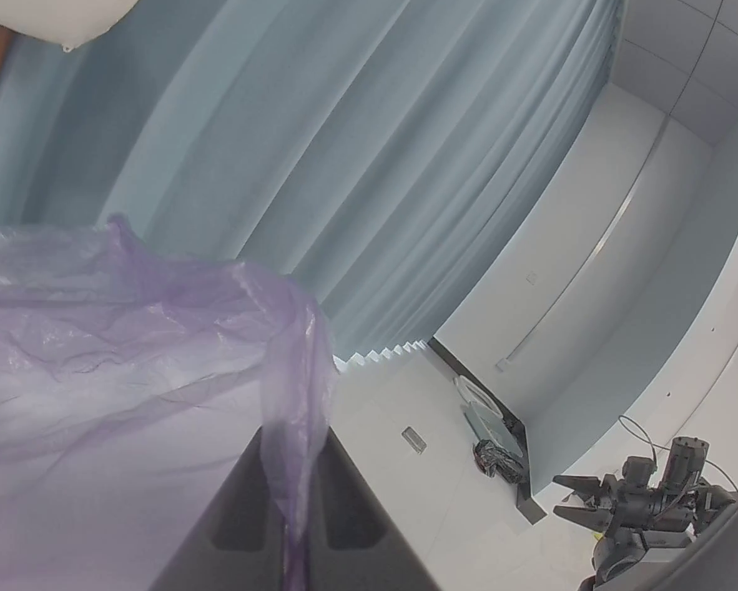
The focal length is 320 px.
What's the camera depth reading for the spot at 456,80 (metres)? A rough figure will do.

Maybe 0.7 m.

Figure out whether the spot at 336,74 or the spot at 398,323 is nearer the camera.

The spot at 336,74.

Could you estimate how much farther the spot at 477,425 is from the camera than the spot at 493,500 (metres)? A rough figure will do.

That's about 0.5 m.

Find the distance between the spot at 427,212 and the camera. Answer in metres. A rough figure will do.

I'd say 1.0 m.

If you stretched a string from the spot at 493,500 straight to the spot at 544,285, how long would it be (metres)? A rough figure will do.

Somewhere around 1.7 m.

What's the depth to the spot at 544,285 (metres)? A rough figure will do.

Roughly 2.5 m.

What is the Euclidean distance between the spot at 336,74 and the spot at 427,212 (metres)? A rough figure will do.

It's about 0.6 m.

